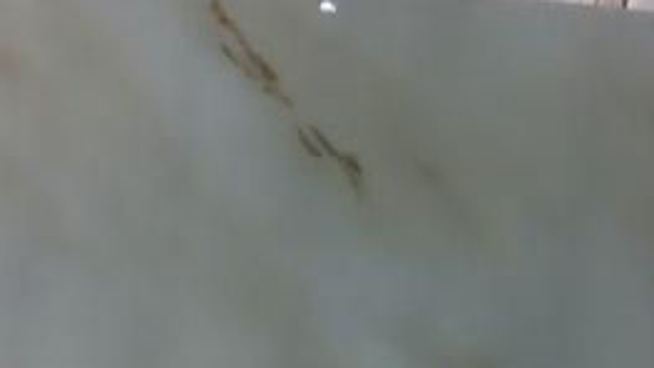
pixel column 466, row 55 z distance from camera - 0.335 metres
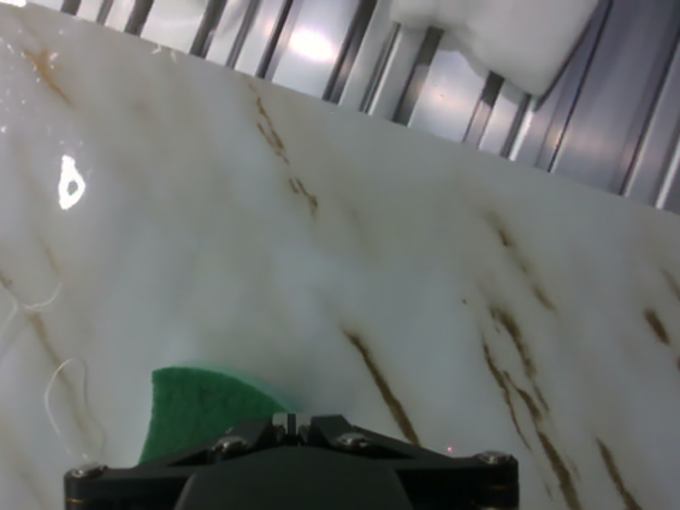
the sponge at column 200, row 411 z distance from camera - 0.315 metres
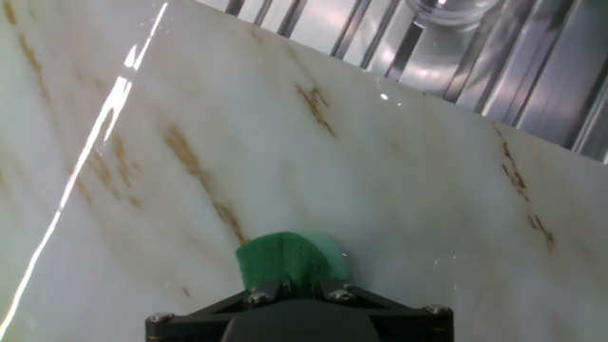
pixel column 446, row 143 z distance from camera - 0.276 metres
